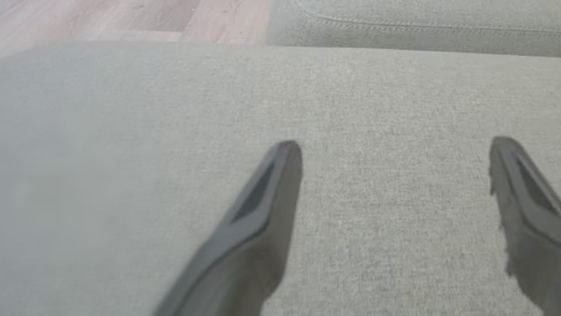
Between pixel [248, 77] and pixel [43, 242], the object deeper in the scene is pixel [248, 77].
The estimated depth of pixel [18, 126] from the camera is 33.7 centimetres.
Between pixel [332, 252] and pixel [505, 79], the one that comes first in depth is pixel [332, 252].
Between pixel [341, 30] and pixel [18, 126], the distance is 34.0 centimetres.
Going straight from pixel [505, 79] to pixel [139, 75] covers 28.3 centimetres.
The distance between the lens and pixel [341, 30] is 55.1 centimetres.
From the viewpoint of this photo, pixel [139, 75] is 38.1 centimetres away.
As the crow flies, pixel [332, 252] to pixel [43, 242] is 13.5 centimetres.
